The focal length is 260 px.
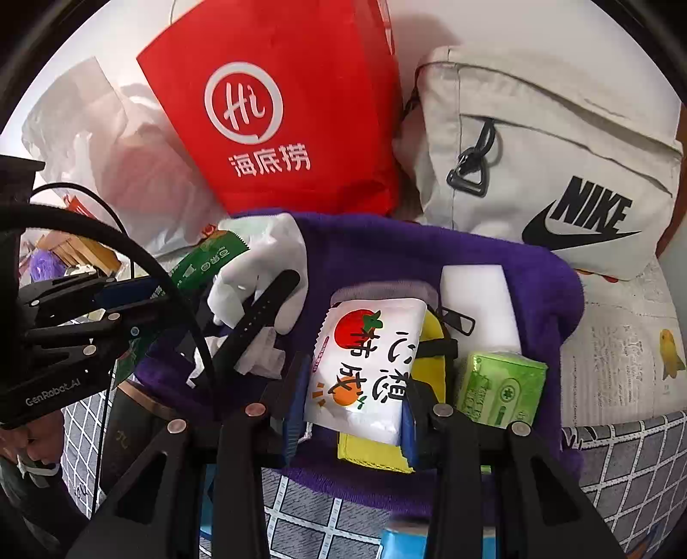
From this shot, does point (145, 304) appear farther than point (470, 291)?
No

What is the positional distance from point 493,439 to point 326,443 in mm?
128

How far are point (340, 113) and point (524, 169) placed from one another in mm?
148

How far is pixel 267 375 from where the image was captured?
0.637ft

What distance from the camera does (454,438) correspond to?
64mm

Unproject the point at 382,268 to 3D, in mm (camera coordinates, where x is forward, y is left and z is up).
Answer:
(232, -30, 21)

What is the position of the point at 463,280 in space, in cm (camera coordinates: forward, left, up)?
(18.3, -8.5, 0.9)

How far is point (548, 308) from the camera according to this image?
15.4 centimetres

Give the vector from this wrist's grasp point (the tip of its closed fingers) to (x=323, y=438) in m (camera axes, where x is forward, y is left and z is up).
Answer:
(0.035, 0.019, -0.066)

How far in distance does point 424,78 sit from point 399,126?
0.062 m

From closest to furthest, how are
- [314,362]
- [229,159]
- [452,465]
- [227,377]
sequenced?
[452,465] → [314,362] → [227,377] → [229,159]

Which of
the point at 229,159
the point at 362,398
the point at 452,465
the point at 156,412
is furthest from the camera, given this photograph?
the point at 229,159

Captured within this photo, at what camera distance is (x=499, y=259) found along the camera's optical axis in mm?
189

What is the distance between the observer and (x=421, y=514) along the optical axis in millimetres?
102

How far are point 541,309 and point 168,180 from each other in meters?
0.416

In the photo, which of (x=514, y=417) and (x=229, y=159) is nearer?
(x=514, y=417)

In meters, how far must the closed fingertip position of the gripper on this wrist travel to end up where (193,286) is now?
0.099

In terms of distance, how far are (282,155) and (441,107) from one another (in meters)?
0.147

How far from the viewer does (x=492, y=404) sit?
121 millimetres

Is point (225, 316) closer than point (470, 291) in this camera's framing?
No

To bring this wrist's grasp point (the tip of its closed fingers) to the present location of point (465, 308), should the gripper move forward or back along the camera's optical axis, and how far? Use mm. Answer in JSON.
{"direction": "forward", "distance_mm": 41}

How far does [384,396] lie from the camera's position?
9.1 cm

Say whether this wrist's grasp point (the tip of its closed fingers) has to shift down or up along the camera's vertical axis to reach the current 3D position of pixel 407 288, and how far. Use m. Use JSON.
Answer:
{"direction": "up", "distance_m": 0.040}

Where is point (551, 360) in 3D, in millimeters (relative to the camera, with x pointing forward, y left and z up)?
(136, -137, -46)

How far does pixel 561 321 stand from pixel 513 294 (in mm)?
47

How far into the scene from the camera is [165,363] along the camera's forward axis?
7.55 inches

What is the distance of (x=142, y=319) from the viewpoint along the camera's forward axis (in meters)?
0.103
